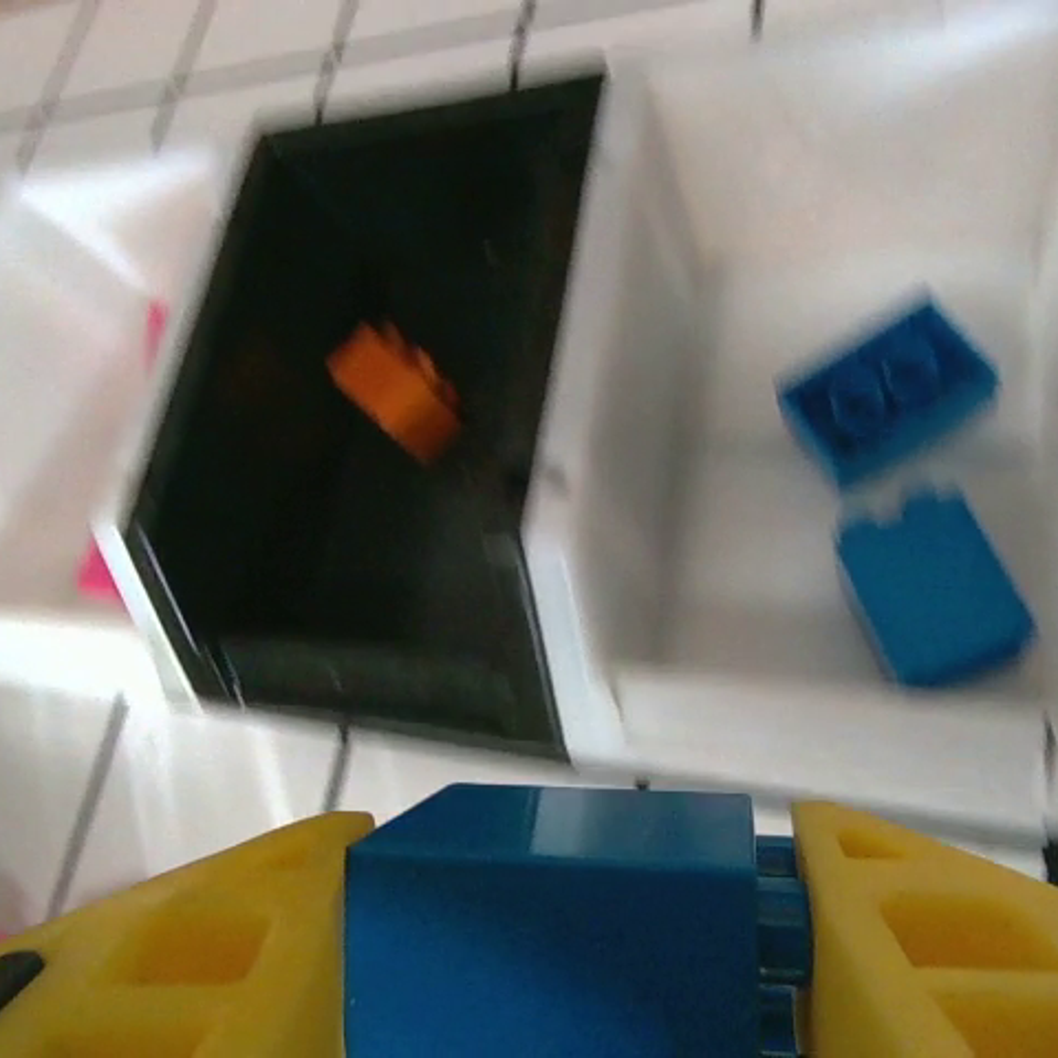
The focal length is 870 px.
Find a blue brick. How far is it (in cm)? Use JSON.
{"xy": [525, 920], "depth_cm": 7.4}
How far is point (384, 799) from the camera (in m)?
0.268
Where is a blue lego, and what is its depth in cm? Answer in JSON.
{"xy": [909, 384], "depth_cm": 22.9}
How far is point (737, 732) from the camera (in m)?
0.198
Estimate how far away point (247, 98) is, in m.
0.419
